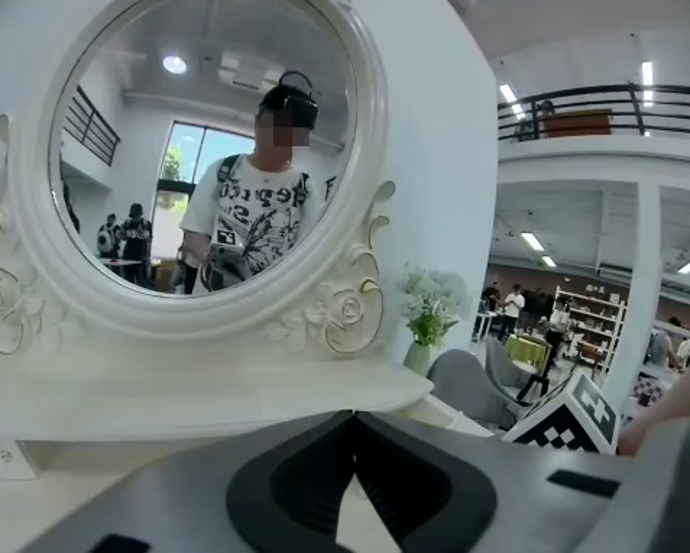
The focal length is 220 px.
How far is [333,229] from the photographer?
320 mm

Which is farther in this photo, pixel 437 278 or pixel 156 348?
pixel 437 278

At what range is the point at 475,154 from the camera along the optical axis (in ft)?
2.00

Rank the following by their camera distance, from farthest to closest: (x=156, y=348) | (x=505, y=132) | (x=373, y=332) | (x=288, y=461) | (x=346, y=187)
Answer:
(x=505, y=132)
(x=373, y=332)
(x=346, y=187)
(x=156, y=348)
(x=288, y=461)

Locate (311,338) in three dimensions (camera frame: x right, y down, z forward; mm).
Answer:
(-53, 96, 333)

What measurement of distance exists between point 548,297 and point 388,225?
21.226ft

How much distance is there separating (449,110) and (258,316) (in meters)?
0.69

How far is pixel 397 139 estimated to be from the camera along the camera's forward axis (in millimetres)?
405

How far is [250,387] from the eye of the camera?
10.01 inches

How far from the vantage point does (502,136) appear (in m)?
2.47

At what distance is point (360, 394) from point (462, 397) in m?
0.57

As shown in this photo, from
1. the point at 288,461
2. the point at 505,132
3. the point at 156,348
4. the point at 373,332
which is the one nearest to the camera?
the point at 288,461

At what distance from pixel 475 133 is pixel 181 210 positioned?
0.82 m

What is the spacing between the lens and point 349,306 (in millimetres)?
340

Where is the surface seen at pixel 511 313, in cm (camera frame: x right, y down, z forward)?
(421.9, 83.6, 466.4)

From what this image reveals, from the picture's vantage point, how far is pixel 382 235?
15.94 inches

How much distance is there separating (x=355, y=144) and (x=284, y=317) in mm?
293

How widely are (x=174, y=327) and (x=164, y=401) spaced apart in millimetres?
88

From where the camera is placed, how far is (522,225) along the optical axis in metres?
3.59

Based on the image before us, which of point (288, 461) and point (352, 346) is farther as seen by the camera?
point (352, 346)

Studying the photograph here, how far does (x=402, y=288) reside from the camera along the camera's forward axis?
0.39 metres

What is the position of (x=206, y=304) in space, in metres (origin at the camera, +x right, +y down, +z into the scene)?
(-0.172, 0.031, 0.245)

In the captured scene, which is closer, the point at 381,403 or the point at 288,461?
the point at 288,461
